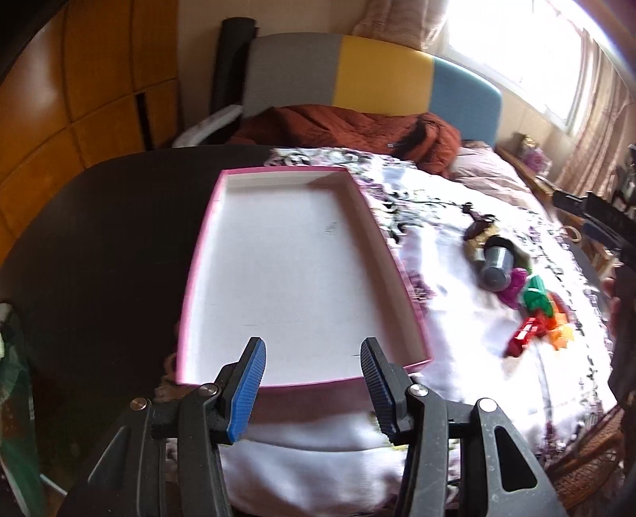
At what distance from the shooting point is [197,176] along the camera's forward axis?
36.7 centimetres

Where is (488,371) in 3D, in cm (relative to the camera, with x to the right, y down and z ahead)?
(17.7, 9.4, 18.5)

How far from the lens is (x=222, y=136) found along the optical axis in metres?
0.876

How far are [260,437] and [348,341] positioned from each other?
105 millimetres

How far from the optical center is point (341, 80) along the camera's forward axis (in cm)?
69.9

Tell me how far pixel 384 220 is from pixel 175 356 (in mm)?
299

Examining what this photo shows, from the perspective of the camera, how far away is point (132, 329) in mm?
188

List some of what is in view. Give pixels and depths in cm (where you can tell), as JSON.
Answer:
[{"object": "white floor", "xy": [426, 255], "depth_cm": 27.7}, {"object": "dark round table", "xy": [98, 247]}]

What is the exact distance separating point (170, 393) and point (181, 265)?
0.460 feet

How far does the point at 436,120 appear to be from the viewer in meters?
0.620

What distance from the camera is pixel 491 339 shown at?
211mm

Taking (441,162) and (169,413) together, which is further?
(441,162)

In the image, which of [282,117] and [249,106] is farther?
[249,106]

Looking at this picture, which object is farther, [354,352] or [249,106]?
[249,106]

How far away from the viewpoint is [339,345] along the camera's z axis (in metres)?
0.197

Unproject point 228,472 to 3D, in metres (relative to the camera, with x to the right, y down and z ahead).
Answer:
(-0.061, 0.141, 0.128)

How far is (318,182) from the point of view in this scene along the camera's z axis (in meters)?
0.345

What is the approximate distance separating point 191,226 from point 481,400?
32.7 cm
